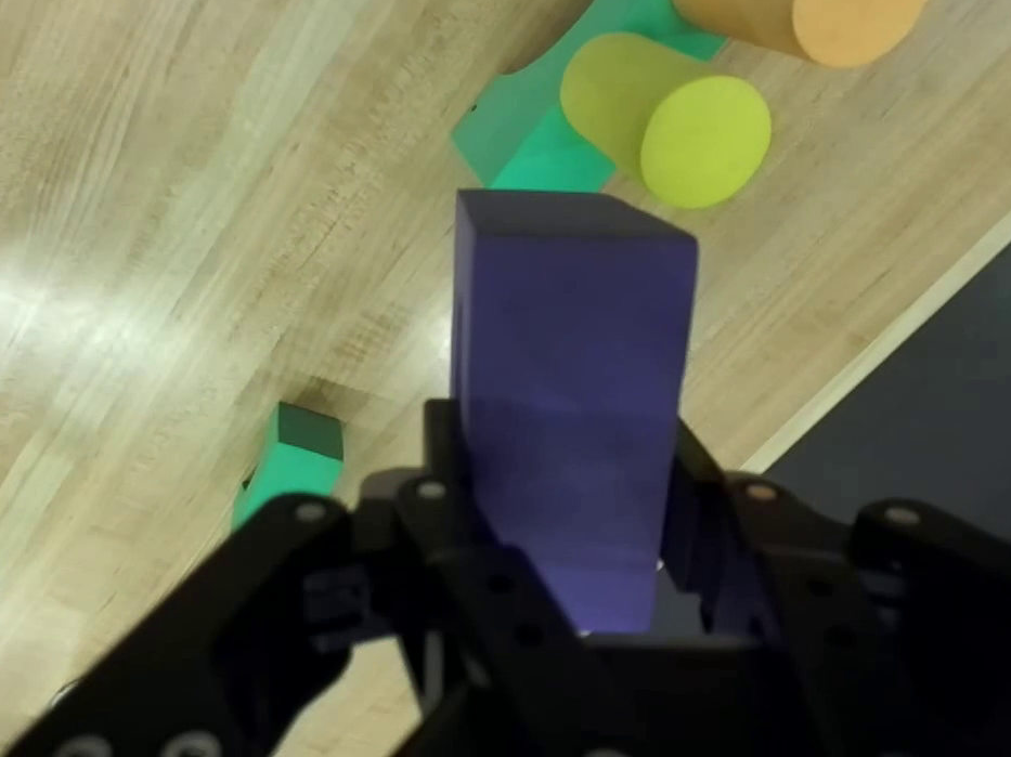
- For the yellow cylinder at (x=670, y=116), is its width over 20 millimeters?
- Yes
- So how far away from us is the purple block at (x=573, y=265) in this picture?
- Approximately 133 millimeters
